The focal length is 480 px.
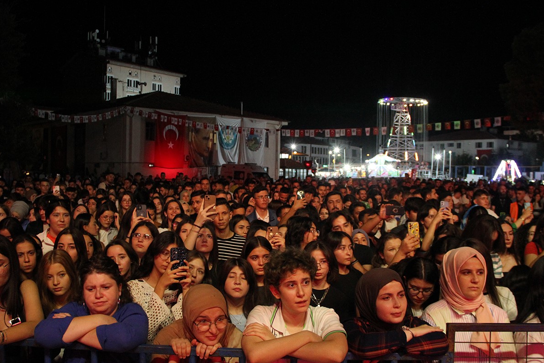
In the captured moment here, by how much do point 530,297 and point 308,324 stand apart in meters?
1.60

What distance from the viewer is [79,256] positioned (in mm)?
4519

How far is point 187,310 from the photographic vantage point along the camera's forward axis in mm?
2622

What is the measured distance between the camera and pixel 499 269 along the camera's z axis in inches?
191

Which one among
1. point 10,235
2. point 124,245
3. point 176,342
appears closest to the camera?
point 176,342

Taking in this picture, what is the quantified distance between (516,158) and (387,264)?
7697 centimetres

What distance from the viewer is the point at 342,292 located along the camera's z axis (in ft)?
13.6

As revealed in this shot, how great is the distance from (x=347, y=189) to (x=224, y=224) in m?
8.85

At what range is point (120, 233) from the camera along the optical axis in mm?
5974

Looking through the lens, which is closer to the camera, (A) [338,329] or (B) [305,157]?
(A) [338,329]

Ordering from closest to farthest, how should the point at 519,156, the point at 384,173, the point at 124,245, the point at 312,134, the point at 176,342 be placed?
the point at 176,342
the point at 124,245
the point at 312,134
the point at 384,173
the point at 519,156

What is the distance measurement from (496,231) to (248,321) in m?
3.35

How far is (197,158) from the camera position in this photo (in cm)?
2915

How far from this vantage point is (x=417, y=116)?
5248 centimetres

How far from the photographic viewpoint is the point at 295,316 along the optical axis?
2728 millimetres

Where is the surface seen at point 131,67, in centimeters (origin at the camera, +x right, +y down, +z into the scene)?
(-1535, -1238, 5283)

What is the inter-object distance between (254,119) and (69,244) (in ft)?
90.2

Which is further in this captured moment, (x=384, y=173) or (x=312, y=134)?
(x=384, y=173)

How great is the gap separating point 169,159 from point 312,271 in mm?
27097

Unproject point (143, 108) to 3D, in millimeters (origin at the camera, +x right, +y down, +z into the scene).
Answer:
(-7568, -4276, 28491)

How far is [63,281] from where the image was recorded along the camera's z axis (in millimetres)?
3582

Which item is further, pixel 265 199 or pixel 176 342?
pixel 265 199

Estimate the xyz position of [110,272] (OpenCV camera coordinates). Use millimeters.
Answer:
(-967, 543, 2841)
